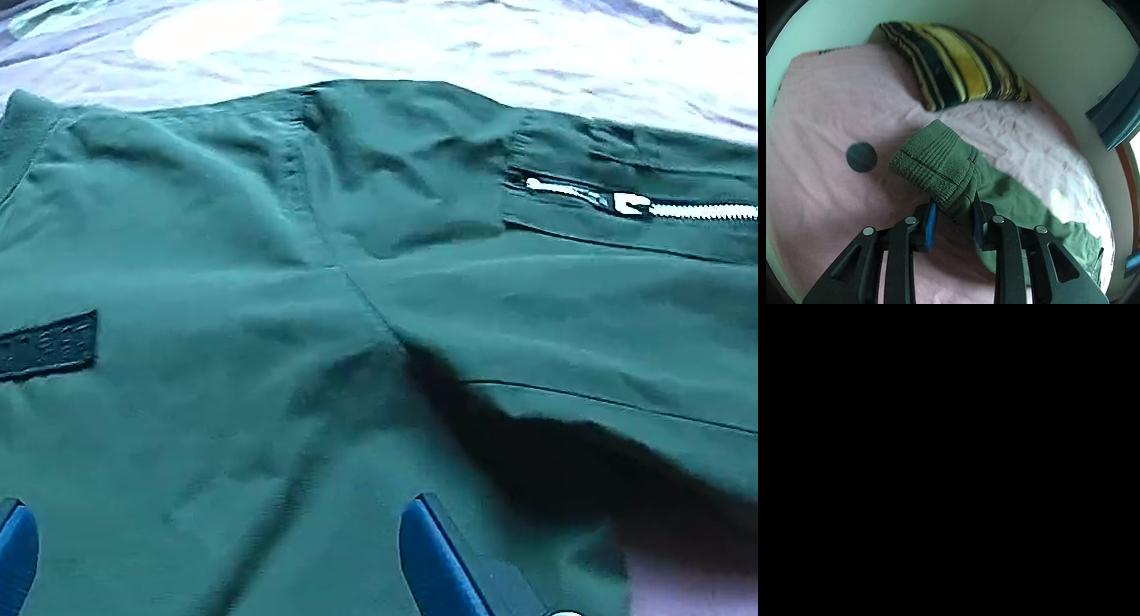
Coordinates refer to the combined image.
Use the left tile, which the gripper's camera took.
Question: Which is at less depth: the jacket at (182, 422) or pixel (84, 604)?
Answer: pixel (84, 604)

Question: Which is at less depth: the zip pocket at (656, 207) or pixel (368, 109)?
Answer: zip pocket at (656, 207)

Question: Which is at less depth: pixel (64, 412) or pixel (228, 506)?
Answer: pixel (228, 506)

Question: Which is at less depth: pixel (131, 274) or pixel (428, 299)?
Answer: pixel (428, 299)

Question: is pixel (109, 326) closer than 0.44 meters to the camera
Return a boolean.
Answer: true

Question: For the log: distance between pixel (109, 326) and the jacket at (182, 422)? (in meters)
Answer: 0.057

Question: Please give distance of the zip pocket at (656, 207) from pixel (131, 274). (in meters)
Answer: 0.208

